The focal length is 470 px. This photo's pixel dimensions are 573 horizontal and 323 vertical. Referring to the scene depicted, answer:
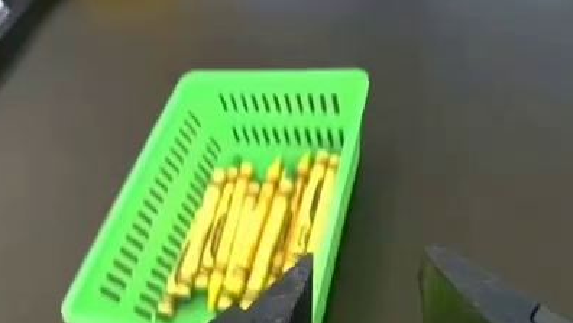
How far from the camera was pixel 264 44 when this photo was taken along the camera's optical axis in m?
0.38

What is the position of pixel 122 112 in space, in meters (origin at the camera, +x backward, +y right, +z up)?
(-0.374, -0.128, 0.038)

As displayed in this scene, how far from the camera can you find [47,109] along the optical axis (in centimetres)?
40.5

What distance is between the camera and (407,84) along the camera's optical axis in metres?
0.31

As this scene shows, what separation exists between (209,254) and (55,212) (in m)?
0.14

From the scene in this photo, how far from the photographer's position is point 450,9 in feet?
1.12

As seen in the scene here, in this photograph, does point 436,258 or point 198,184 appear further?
point 198,184

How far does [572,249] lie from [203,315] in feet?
0.61

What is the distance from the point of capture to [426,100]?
11.64 inches

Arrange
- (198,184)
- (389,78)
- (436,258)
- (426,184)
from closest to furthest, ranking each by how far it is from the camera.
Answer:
1. (436,258)
2. (426,184)
3. (198,184)
4. (389,78)

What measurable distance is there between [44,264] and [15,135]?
145 millimetres

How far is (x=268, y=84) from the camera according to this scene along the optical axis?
0.27m

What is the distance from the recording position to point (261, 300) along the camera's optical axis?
0.250ft

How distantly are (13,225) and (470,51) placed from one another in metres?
0.34

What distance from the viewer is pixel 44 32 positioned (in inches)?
19.20

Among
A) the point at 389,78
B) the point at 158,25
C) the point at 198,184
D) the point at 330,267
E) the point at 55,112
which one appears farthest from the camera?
the point at 158,25

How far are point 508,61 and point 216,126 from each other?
0.627 ft

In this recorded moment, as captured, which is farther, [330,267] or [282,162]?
[282,162]

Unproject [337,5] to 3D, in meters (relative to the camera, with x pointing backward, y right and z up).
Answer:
(-0.382, 0.042, 0.126)

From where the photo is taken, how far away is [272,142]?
0.957 feet

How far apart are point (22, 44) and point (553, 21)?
0.48 m

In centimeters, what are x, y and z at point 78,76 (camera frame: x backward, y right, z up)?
(-42.3, -18.1, 7.4)
